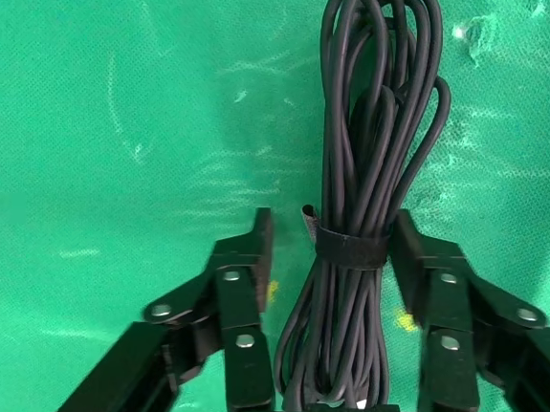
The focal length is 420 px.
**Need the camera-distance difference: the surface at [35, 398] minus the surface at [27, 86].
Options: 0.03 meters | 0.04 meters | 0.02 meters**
0.04 meters

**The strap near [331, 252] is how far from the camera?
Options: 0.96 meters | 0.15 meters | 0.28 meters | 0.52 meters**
0.15 meters

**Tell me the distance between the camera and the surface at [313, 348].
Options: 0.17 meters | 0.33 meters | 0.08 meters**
0.17 meters

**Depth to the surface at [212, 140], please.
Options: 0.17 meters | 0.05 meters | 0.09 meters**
0.17 meters

